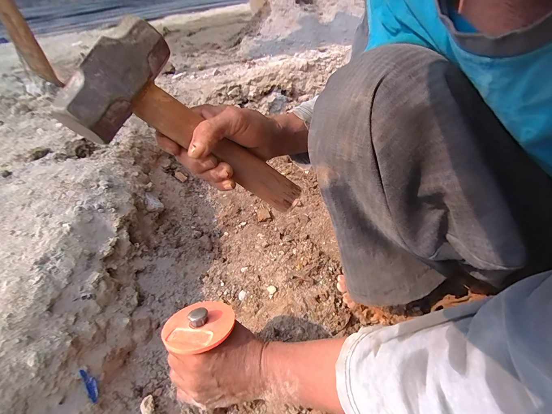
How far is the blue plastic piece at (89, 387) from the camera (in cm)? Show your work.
Edge pixels: (83, 369), (96, 403)
Physical size ≈ 4.0 cm
Size in the image = √((96 − 83)² + (403 − 369)²) = 36 px
Focal length ≈ 260 px
Depth = focal length × physical size ÷ size in the image = 260 × 4.0 ÷ 36 = 28.9 cm
